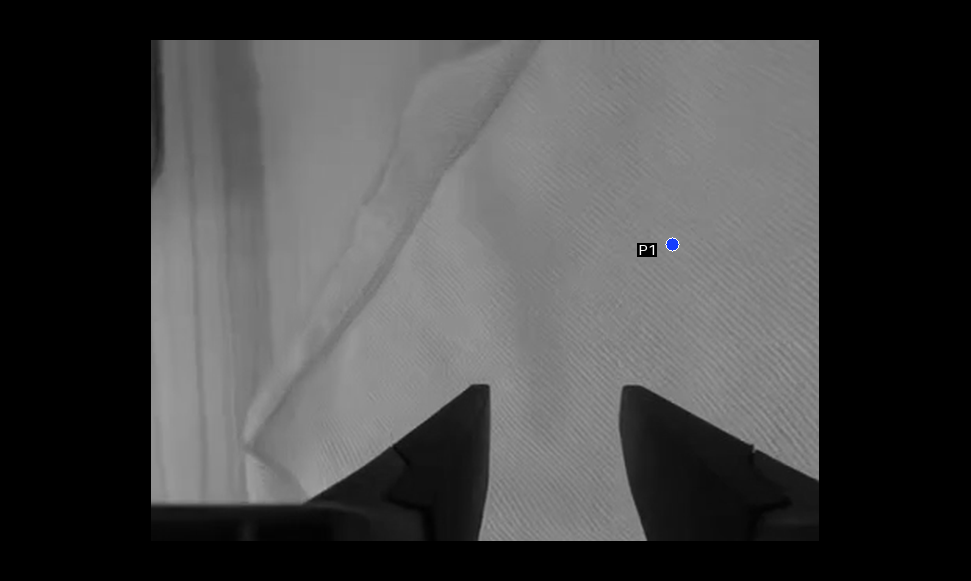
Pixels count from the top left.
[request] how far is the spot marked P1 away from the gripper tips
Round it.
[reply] The gap from the gripper tips to the spot marked P1 is around 3 inches.
